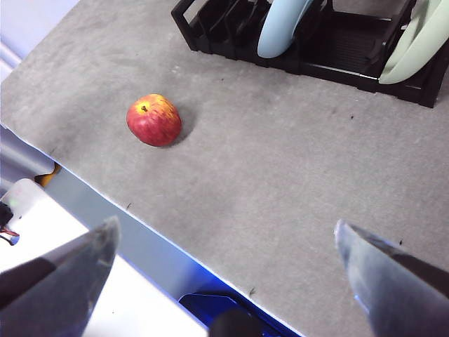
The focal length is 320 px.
Q: Along the approach axis only, how far from the fingertips to the apple?
A: Looks like 317 millimetres.
Q: left or right for the rack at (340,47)
A: It's right for the rack.
Q: Ignoring left-right and up-down, how far ahead of the fingers along the gripper's axis is the rack?
A: 376 millimetres forward.
Q: Tell me whether the apple sits left of the fingers. True or false?
A: true
